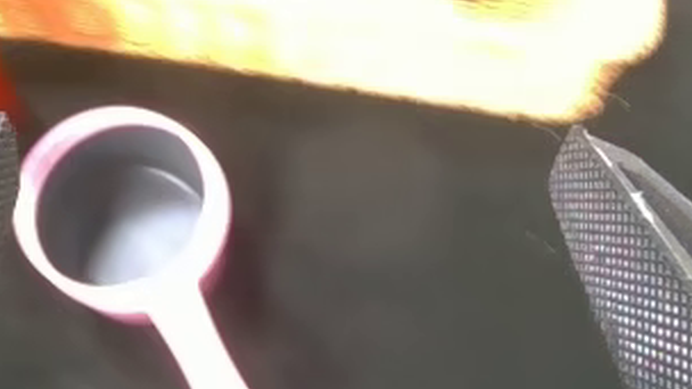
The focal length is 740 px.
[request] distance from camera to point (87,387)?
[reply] 0.331 m
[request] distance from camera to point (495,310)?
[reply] 0.366 m
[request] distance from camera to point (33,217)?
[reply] 0.302 m
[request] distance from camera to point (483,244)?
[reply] 0.378 m
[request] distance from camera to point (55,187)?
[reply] 0.329 m
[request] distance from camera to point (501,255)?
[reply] 0.377 m
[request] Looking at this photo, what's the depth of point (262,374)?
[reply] 0.342 m
